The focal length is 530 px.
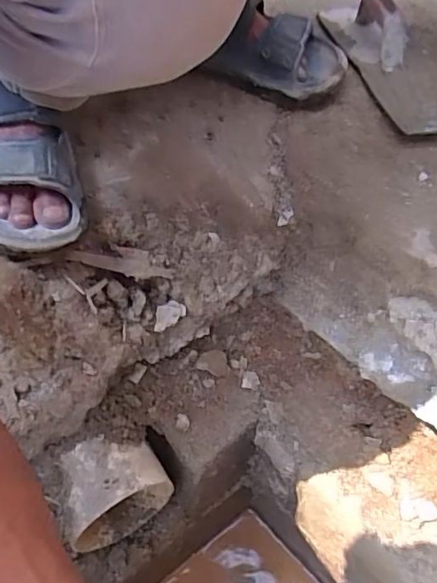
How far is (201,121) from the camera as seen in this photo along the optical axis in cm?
57.1

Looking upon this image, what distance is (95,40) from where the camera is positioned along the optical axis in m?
0.216

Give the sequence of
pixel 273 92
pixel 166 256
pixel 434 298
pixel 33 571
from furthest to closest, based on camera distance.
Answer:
1. pixel 273 92
2. pixel 166 256
3. pixel 434 298
4. pixel 33 571

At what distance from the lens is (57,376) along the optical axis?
47.3 cm

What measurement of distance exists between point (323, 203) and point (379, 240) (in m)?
0.079

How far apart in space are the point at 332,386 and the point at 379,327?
0.097 metres

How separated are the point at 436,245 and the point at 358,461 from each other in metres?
0.219

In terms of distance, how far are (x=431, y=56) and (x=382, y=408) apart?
17.05 inches

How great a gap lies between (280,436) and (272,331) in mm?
113

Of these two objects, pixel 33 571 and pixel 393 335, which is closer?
pixel 33 571

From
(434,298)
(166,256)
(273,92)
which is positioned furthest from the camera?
(273,92)

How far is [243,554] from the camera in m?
0.788

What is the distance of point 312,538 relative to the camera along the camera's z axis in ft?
1.966

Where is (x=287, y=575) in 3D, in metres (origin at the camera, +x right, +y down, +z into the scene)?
(0.099, 0.407, 0.742)

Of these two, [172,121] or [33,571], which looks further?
[172,121]

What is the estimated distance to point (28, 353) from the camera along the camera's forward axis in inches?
17.93

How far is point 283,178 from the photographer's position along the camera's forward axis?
53.1 centimetres

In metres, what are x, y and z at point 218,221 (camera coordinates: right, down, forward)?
(0.000, -0.068, 0.515)

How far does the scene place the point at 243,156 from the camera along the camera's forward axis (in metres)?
0.540

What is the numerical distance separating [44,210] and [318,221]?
0.254 m

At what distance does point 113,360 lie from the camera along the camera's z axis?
493mm

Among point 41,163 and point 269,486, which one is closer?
point 41,163

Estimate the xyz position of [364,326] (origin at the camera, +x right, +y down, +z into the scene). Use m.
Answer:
(0.135, 0.033, 0.487)
